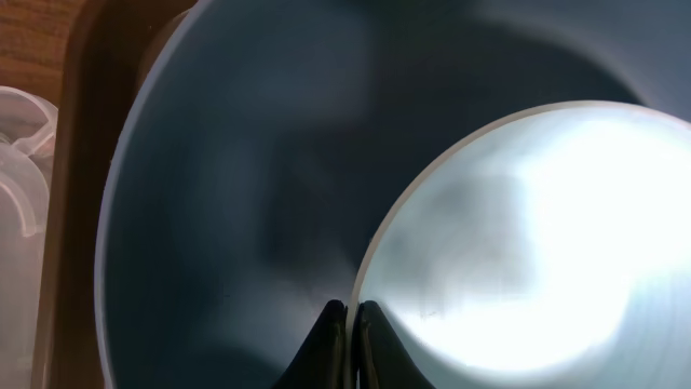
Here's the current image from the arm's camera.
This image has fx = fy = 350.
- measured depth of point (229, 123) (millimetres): 102
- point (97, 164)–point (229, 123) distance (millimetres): 53
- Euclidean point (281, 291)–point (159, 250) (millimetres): 44
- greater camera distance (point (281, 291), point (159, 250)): point (281, 291)
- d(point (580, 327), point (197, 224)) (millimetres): 126
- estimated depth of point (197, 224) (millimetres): 102
